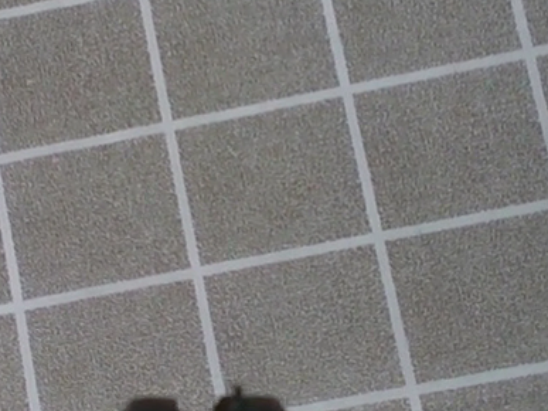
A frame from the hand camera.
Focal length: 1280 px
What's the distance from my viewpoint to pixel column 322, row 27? 33.7 cm
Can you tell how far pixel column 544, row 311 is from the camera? 32.6 cm
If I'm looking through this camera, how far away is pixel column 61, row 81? 33.6 cm
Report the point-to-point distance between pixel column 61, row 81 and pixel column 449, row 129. 10.2 cm
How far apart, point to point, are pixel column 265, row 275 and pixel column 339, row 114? 4.6 cm
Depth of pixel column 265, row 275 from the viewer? 32.8 cm
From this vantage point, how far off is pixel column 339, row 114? 33.4 cm
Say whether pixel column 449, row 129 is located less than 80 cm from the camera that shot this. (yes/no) yes
